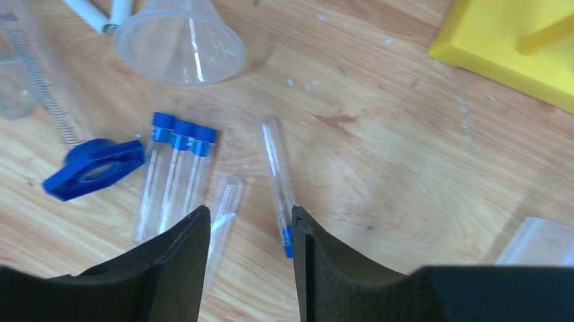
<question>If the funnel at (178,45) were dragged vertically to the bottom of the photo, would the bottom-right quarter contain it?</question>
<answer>no</answer>
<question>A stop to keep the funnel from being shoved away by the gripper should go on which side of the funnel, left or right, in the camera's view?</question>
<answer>left</answer>
